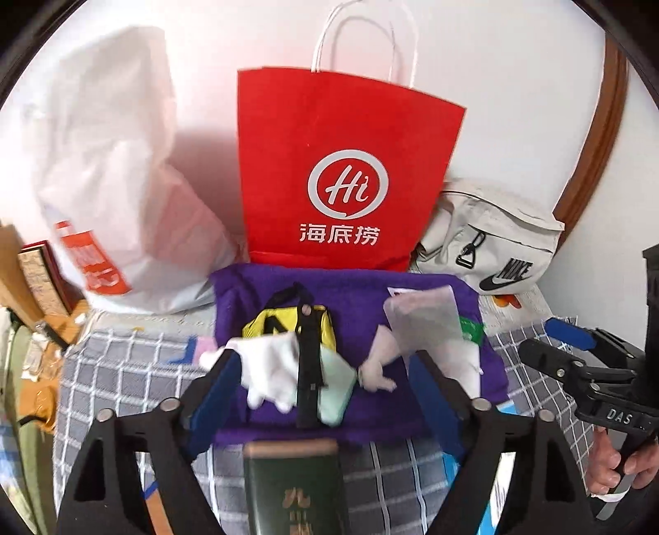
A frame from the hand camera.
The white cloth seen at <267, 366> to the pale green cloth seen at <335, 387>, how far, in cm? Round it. 7
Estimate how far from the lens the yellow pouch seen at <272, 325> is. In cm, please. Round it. 28
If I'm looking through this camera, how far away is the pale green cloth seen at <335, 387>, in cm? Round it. 24
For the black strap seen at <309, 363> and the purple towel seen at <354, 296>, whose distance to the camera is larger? purple towel
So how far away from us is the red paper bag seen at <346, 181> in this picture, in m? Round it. 0.24
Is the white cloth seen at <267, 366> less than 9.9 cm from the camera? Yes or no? no
